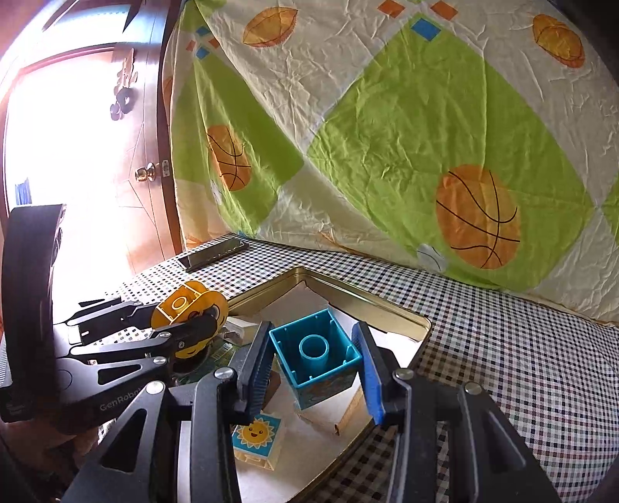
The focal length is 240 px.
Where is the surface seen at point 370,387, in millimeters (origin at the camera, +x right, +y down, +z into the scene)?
(22, 46, 79)

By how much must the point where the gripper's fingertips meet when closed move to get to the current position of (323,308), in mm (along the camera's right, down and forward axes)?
(14, 19, 186)

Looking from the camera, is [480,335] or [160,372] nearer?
[160,372]

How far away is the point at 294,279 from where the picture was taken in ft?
1.090

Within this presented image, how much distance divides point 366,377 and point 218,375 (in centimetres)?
5.7

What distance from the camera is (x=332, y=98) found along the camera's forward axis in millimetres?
323

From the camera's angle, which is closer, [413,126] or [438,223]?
[413,126]

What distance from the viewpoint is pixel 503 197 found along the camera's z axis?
257 millimetres

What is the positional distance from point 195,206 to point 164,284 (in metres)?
0.313

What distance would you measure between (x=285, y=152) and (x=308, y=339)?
1.380 feet

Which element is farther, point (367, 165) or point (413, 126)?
point (367, 165)

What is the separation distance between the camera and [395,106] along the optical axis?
28.3cm

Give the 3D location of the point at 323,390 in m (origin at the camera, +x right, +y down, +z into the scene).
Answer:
(0.005, 0.058, 0.100)

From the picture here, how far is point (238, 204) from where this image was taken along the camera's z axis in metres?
0.510

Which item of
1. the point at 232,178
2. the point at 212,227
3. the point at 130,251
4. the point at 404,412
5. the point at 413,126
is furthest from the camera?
the point at 130,251

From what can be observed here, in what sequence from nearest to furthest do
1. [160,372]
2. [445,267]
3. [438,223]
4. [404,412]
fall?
[404,412]
[160,372]
[438,223]
[445,267]

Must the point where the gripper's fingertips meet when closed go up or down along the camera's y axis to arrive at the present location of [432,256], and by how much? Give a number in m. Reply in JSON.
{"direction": "up", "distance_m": 0.053}

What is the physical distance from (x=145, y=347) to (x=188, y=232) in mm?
617

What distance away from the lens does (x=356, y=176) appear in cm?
37.6

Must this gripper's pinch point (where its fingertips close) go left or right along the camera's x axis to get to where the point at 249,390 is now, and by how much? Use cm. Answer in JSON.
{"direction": "left", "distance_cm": 2.3}

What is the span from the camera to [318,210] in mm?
455

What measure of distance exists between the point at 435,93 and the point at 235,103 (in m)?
0.408

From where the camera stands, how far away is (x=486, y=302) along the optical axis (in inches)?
12.46

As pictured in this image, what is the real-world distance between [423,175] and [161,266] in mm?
545

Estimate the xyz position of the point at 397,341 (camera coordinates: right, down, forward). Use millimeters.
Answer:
(98, 87, 253)

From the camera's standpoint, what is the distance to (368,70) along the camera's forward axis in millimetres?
273

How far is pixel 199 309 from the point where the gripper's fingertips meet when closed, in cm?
9.0
